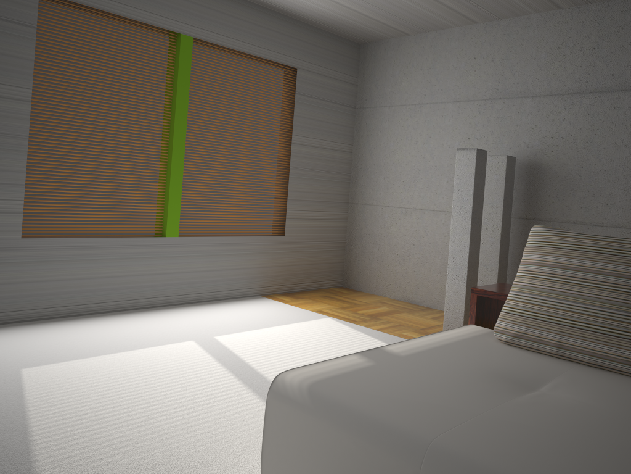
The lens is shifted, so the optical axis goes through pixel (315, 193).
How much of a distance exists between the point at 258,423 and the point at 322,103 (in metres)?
4.43

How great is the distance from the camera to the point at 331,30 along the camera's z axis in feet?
21.5

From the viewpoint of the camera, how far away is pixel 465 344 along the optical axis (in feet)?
8.70

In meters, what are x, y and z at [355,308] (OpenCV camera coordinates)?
(0.43, 1.22, 5.80)

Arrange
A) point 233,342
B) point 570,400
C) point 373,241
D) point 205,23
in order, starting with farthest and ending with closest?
point 373,241 → point 205,23 → point 233,342 → point 570,400

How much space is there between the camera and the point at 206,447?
2.50 m

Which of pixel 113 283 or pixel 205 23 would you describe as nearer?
pixel 113 283

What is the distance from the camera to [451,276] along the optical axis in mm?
4892

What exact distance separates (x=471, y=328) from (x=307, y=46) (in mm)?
4253

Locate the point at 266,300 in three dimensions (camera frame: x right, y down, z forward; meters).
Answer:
(-0.53, 1.15, 5.85)

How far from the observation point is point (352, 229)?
6.98 meters

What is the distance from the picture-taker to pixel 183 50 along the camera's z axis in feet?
17.0

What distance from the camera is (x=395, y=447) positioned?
1619 millimetres

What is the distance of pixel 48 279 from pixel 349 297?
3.27m

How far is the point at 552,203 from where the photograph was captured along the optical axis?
524 centimetres

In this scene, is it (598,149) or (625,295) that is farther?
(598,149)

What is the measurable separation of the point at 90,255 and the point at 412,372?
11.2ft

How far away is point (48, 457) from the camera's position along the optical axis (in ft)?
7.56

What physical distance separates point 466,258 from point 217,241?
2471mm

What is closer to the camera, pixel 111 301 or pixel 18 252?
pixel 18 252

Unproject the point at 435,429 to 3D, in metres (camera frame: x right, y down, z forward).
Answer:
(0.36, 0.71, 1.65)

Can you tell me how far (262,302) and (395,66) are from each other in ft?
10.6

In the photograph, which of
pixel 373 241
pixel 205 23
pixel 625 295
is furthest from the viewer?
pixel 373 241
